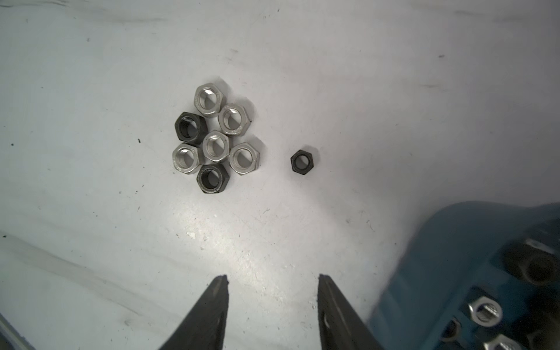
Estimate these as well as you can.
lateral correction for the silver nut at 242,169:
Left.
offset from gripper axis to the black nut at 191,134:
Left: 7.7 centimetres, up: 3.9 centimetres.
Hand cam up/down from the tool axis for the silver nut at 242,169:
Up.
